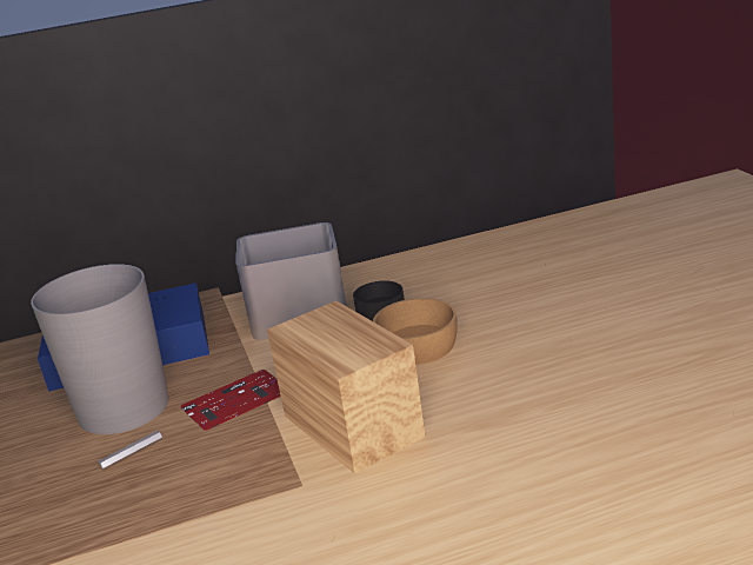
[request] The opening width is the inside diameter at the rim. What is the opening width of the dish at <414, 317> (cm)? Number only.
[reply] 7.2
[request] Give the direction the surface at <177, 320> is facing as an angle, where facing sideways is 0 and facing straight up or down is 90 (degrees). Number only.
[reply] 89
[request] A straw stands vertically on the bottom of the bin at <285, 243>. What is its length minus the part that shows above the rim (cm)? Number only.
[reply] 7.8
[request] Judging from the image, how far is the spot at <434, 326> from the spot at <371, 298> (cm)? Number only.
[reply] 9.7
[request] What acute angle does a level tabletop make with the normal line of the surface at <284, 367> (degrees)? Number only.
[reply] 0
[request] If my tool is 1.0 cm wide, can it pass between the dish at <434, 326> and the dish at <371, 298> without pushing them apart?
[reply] yes
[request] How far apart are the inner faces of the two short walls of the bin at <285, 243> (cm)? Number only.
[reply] 9.2
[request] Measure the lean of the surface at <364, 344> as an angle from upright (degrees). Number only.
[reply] 90
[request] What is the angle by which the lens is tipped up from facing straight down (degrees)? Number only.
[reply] 65
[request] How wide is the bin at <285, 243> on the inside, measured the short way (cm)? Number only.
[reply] 7.4
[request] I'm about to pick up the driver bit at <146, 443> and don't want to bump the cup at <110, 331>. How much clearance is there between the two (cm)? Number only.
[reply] 2.8
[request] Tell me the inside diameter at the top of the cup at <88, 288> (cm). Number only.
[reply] 9.1
